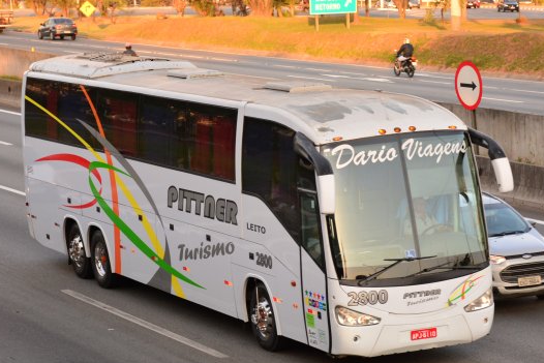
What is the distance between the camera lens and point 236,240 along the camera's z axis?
1445cm

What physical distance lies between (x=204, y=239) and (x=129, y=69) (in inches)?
168

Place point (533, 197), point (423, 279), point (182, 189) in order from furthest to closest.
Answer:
1. point (533, 197)
2. point (182, 189)
3. point (423, 279)

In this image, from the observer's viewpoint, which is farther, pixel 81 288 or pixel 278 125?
pixel 81 288

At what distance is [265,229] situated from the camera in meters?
13.8

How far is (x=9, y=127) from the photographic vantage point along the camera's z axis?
38.3m

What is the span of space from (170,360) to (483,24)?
6405 centimetres

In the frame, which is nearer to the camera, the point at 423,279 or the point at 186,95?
the point at 423,279

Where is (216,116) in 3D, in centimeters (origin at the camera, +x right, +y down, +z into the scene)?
(-71, -84, 1504)

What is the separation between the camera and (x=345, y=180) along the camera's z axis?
12.8m

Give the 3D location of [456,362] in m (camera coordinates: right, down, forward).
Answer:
(2.12, 2.08, 13.43)

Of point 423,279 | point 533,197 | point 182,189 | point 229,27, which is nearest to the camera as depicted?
point 423,279

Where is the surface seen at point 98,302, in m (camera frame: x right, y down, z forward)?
(-2.54, 1.77, 17.18)

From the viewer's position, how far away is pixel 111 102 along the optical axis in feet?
58.0

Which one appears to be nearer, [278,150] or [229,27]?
[278,150]

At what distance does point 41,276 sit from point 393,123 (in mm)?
8038

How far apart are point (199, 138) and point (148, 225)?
74.7 inches

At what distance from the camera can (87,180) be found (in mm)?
18342

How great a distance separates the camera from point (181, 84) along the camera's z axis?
16581mm

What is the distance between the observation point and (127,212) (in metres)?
17.2

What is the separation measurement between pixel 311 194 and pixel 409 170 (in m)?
1.12

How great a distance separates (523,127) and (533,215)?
2.67 metres

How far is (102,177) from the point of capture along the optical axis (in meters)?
17.9
